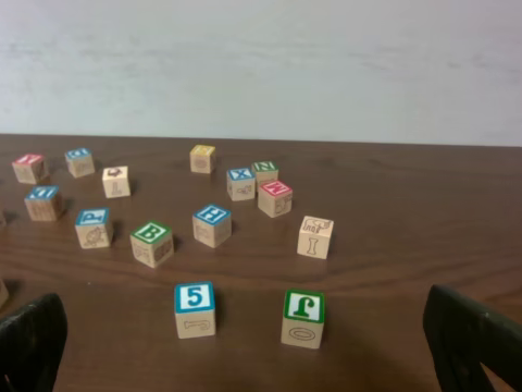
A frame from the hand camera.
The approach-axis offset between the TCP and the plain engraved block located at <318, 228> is 23.3 cm.
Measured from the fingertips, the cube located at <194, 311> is 18.0 cm away.
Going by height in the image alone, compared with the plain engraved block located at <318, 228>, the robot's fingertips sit lower.
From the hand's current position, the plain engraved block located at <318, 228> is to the right.
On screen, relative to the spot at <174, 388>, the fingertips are higher.
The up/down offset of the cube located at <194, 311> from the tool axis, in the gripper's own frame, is 11.8 cm down.
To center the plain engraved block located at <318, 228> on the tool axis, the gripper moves 7.8 cm to the right and 10.5 cm down.
